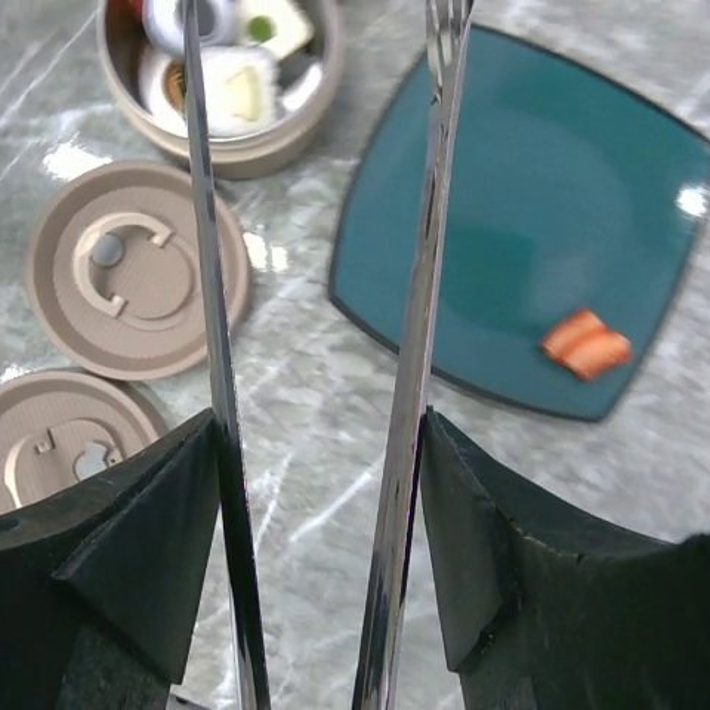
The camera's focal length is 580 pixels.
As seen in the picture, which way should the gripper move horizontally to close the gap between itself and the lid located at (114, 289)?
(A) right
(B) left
B
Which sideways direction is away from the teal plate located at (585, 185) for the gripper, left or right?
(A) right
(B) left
B
